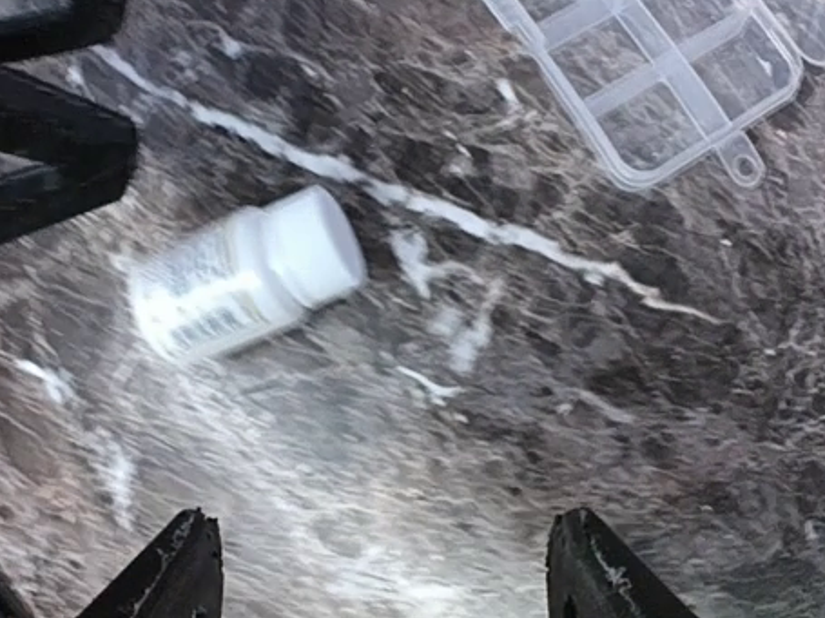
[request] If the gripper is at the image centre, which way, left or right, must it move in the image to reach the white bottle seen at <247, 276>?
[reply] left
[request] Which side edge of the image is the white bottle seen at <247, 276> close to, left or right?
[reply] left
